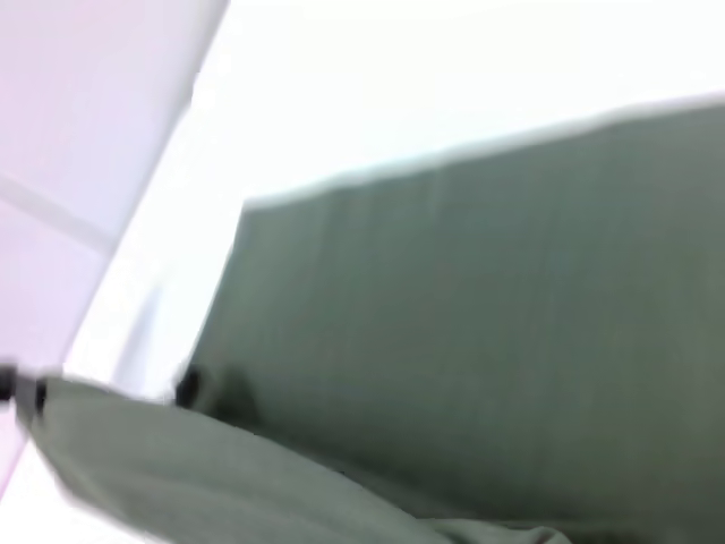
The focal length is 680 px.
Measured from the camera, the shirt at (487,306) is 14.9 inches away.
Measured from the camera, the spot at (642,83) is 14.3 inches away.
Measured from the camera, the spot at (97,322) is 32.2 inches away.
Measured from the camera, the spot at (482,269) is 15.5 inches away.
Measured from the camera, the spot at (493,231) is 15.7 inches away.
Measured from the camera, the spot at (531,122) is 16.2 inches away.
